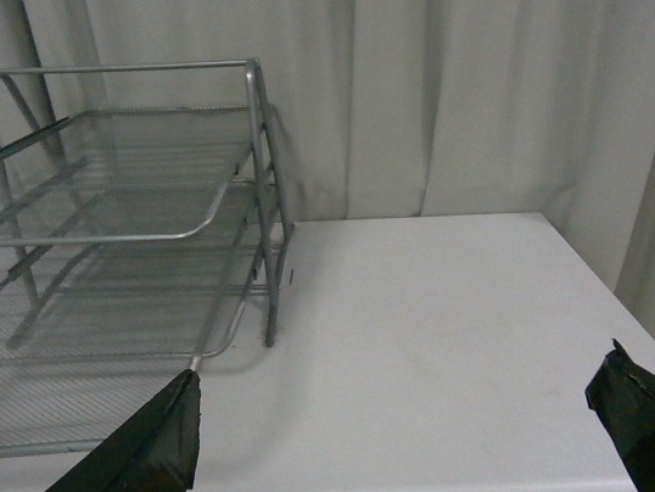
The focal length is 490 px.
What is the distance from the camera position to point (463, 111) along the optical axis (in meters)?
0.645

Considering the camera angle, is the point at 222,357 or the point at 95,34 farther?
the point at 95,34

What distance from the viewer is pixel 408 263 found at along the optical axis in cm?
62.3

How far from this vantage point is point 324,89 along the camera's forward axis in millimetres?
641

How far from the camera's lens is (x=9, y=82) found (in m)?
0.525

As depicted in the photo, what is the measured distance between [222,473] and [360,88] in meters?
0.477

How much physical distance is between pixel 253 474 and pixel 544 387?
26.7cm

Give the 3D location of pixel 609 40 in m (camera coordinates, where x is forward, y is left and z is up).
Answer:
(0.607, -0.356, 0.259)

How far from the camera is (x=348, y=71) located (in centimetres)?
63.1

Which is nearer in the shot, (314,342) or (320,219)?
(314,342)

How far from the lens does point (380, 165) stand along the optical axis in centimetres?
68.9

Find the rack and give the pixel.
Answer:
[121,208]

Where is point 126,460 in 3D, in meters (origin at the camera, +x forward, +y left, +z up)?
(0.073, 0.031, -0.033)

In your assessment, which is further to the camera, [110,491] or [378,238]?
[378,238]

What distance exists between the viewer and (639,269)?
2.405 ft

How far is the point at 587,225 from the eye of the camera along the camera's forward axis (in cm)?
69.7

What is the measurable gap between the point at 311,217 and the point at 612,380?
0.652 metres

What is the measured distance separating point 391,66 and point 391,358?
1.211 feet
